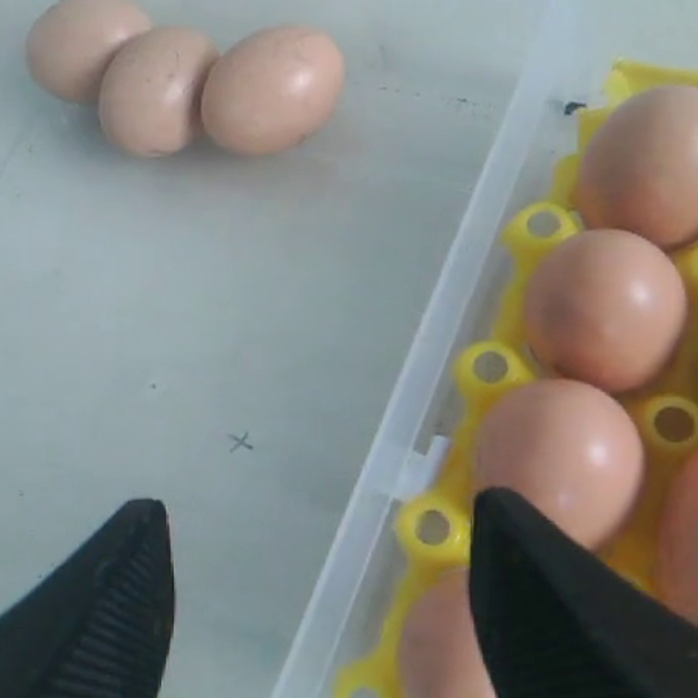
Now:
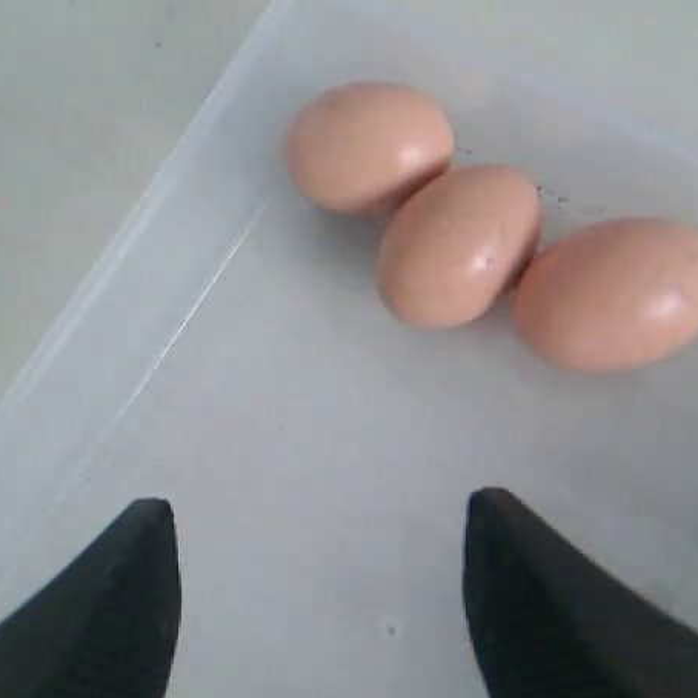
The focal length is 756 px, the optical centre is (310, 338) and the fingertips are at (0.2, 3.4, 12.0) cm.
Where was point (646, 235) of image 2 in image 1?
[280, 30]
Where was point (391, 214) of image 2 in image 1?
[103, 74]
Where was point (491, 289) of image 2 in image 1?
[183, 107]
